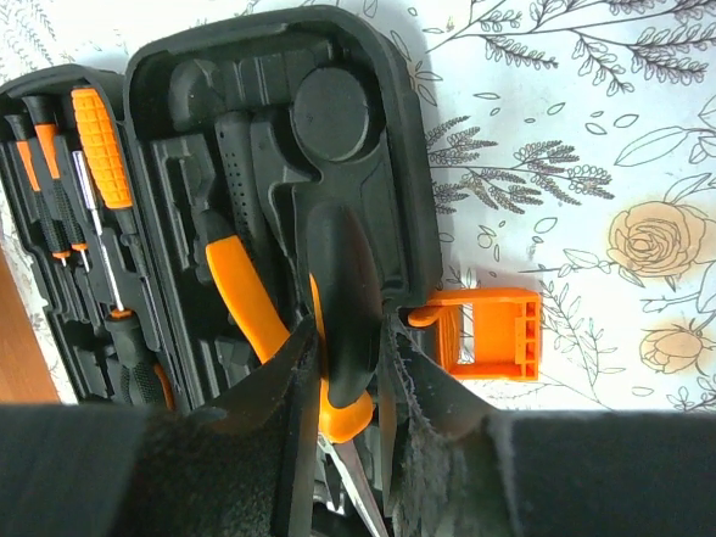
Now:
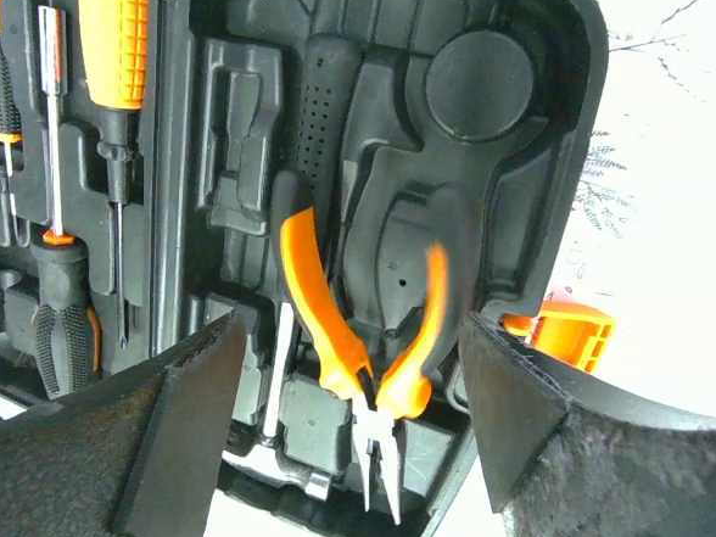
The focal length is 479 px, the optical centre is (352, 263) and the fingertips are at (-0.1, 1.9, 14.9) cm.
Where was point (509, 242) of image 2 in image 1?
[388, 242]
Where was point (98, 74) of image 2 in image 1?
[102, 188]
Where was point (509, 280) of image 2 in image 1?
[397, 276]
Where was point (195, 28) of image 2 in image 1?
[141, 137]
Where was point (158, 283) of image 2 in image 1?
[175, 333]
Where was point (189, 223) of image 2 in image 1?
[179, 282]
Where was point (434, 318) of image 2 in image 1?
[318, 322]
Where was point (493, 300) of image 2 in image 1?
[386, 297]
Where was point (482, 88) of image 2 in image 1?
[332, 114]
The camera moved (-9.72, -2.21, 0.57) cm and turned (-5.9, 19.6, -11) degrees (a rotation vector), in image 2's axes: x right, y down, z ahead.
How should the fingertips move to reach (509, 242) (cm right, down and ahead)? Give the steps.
Match in image 1: (388, 242)
Lens distortion: small
With the camera's turn undone = (388, 242) rotated by (5.9, -19.6, 11) degrees = (230, 182)
Parallax in x = 230 − 509 = -279 px
Pixels from centre = 230 − 352 = -122 px
Depth = (focal length × move right − pixels from centre × move ahead) ÷ parallax = (479 × (-9.72) − (-122) × 0.57) ÷ (-279) = (-4655.88 − (-69.54)) ÷ (-279) = -4586.34 ÷ (-279) = 16.4 cm
Right of the camera = (x − centre x) × depth ÷ focal length = (509 − 352) × 16.4 ÷ 479 = 5.4 cm
Down from the camera = (y − centre y) × depth ÷ focal length = (242 − 263) × 16.4 ÷ 479 = -0.7 cm
Offset = (right, down, depth) − fingertips = (5.4, -0.7, 16.4) − (-0.1, 1.9, 14.9) = (5.5, -2.6, 1.5) cm
Between the fingers? no
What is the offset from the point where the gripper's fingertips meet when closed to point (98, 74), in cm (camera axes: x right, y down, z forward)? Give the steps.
Match in image 1: (102, 188)
Lens distortion: small
With the camera's turn undone = (102, 188) rotated by (5.9, -19.6, 11) degrees = (-143, 23)
Parallax in x = -143 − 98 = -241 px
Pixels from centre = -143 − 352 = -495 px
Depth = (focal length × move right − pixels from centre × move ahead) ÷ parallax = (479 × (-9.72) − (-495) × 0.57) ÷ (-241) = (-4655.88 − (-282.15)) ÷ (-241) = -4373.73 ÷ (-241) = 18.1 cm
Right of the camera ≈ -9.7 cm
Down from the camera ≈ -7.3 cm
Offset = (right, down, depth) − fingertips = (-9.7, -7.3, 18.1) − (-0.1, 1.9, 14.9) = (-9.6, -9.2, 3.2) cm
Between the fingers? no
